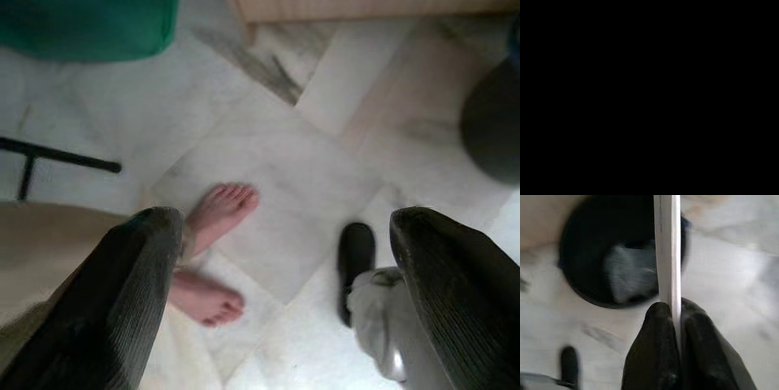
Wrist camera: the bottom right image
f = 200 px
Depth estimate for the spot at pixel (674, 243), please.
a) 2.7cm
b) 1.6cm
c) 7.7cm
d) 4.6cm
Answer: c)
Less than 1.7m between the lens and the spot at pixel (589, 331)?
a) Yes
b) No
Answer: a)
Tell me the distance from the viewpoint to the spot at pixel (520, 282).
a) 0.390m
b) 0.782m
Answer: b)
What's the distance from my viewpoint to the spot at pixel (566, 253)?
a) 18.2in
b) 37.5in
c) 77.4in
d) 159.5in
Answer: a)
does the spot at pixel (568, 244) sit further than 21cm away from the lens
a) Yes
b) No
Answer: a)
